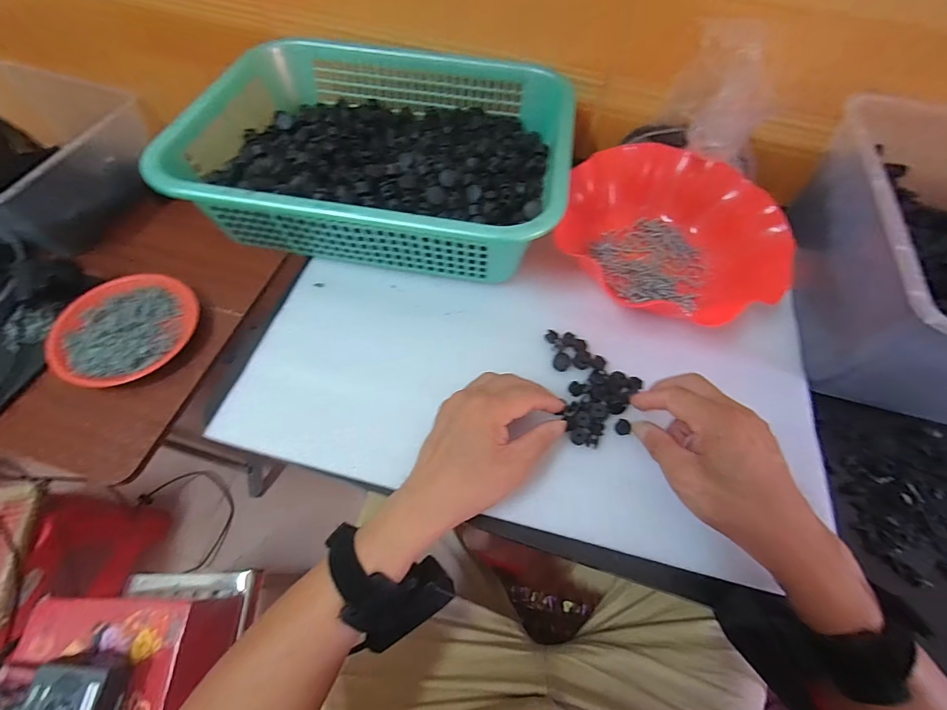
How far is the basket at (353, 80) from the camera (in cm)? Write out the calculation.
Endpoints: (146, 148), (565, 209)
Actual size ≈ 47.4 cm
Apparent size = √((565 - 146)² + (209 - 148)²) = 423 px
Focal length ≈ 400 px
Distance from the camera = focal length × actual size / apparent size = 400 × 47.4 / 423 = 44.8 cm
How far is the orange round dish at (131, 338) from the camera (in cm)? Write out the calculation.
Endpoints: (48, 367), (195, 293)
Actual size ≈ 25.1 cm
Apparent size = √((195 - 48)² + (367 - 293)²) = 165 px
Distance from the camera = focal length × actual size / apparent size = 400 × 25.1 / 165 = 60.8 cm
